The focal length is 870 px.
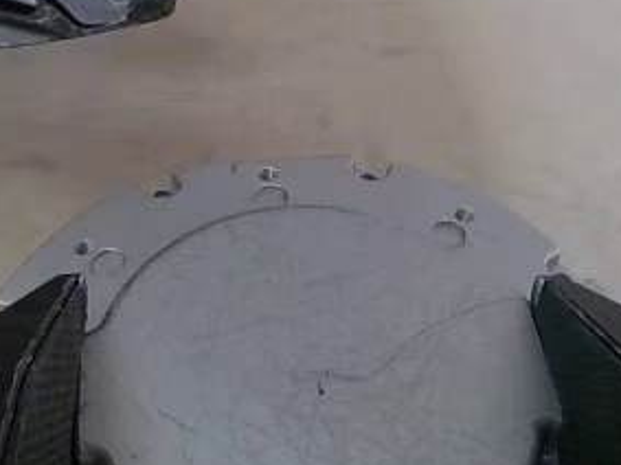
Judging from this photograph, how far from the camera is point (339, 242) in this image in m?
0.112

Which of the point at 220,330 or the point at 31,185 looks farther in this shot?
the point at 31,185

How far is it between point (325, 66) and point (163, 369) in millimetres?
113

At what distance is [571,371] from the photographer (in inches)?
3.85

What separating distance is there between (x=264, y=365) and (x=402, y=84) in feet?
0.354

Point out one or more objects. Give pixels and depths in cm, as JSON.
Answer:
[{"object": "grey disc", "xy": [321, 406], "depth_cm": 9.6}]

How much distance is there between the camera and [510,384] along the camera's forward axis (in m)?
0.101

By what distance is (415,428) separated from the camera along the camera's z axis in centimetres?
9.5

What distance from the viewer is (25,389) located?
7.9 centimetres

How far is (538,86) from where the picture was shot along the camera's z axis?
0.190 m

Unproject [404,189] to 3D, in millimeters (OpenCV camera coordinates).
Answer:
(13, -6, 121)

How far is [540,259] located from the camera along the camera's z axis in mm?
115

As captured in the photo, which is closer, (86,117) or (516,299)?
(516,299)

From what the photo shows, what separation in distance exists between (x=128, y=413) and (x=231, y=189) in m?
0.035

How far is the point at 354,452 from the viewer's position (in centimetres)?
9.3

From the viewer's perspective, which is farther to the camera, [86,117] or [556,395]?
[86,117]

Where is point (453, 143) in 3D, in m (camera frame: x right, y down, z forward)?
(0.029, -0.019, 0.180)
